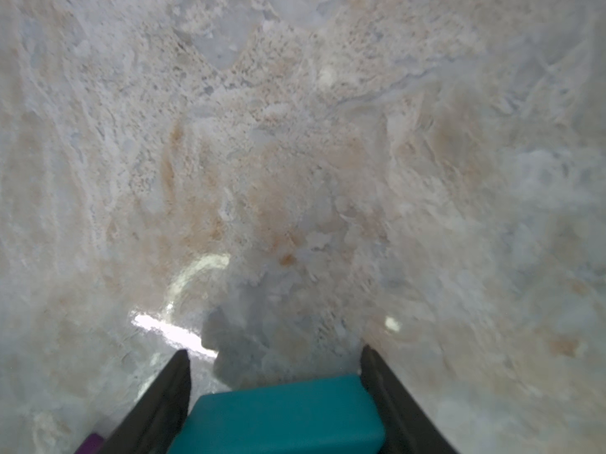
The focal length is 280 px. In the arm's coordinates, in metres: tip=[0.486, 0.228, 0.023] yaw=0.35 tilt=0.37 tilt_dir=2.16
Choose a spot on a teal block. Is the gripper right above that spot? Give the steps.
Teal block: pixel (319, 416)
Spot straight below the gripper: (280, 364)
Gap right in the picture: about 0.012 m
Gap up in the picture: about 0.000 m
Picture right, in the arm's axes = (cos(yaw), sin(yaw)) = (cos(0.35), sin(0.35)) = (0.939, 0.343)
Picture up, in the arm's axes = (-sin(yaw), cos(yaw)) = (-0.343, 0.939)
Move = gap right * picture right + gap up * picture up = 0.012 * (0.939, 0.343) + 0.000 * (-0.343, 0.939) = (0.011, 0.004) m
Target = tip + move = (0.486, 0.228) + (0.011, 0.004) = (0.497, 0.232) m
Length of the move = sqrt(0.011^2 + 0.004^2) = 0.012 m
Lined up (within 0.02 m)? 0.012 < 0.02, so yes
